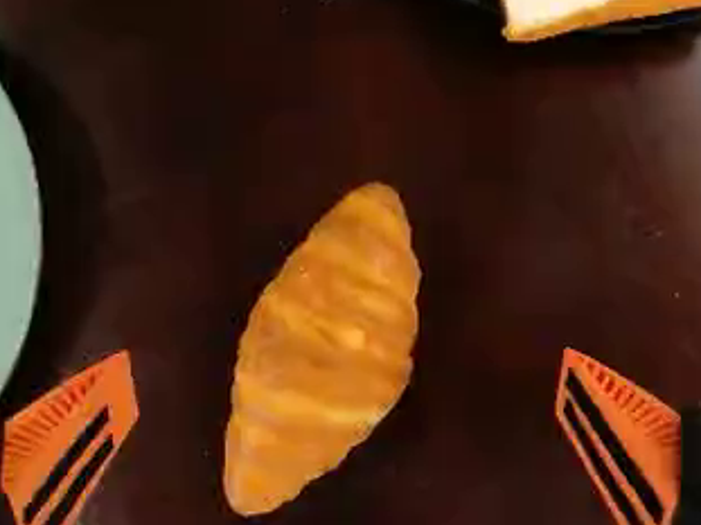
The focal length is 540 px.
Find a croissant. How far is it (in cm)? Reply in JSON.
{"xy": [323, 368], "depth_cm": 19.6}
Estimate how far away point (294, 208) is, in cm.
24.6
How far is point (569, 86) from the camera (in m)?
0.236
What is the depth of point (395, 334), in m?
0.207
